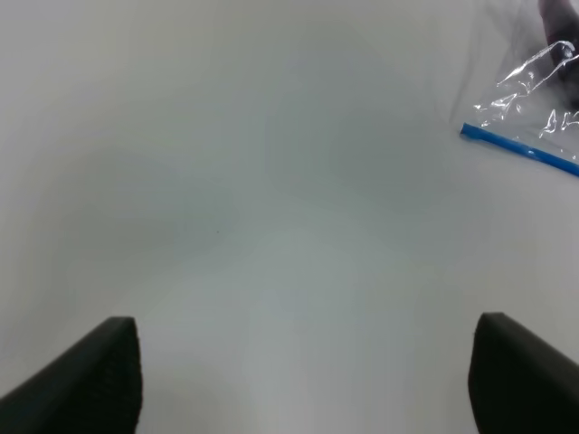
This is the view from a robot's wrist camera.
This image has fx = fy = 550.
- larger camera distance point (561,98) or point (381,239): point (561,98)
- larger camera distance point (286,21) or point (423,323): point (286,21)
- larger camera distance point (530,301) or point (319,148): point (319,148)
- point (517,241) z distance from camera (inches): 18.4
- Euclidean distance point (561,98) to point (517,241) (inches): 7.6
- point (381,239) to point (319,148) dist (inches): 4.5
